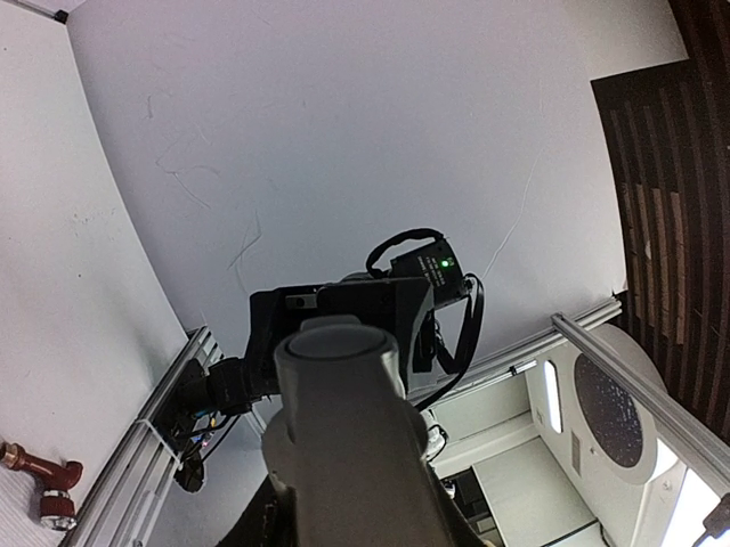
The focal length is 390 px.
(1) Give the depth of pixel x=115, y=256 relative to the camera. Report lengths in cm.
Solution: 56.3 cm
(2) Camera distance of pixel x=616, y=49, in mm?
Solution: 1323 mm
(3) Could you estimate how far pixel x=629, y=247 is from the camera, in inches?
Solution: 83.9 in
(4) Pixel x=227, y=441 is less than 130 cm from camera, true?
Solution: Yep
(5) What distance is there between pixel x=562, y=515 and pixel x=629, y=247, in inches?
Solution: 142.8 in
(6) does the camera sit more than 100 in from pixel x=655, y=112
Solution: Nope
